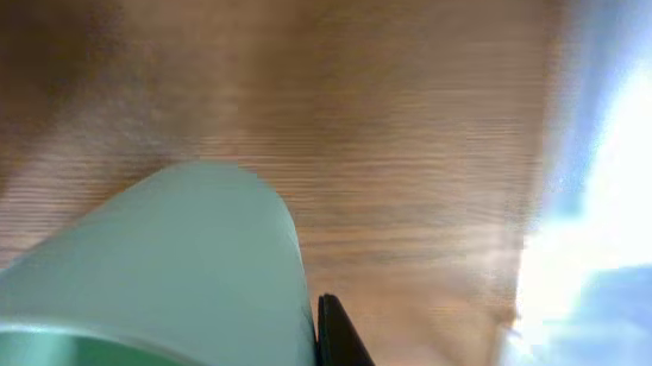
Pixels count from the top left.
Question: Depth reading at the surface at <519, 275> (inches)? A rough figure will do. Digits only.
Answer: 8

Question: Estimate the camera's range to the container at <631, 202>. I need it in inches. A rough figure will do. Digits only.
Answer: 7

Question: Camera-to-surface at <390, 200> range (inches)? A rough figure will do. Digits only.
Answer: 7

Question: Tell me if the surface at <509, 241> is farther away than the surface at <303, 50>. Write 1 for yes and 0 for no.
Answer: 1

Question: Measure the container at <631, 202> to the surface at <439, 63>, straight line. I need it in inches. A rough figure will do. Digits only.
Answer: 5

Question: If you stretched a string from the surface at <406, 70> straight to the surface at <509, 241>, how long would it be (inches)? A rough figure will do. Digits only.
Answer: 4

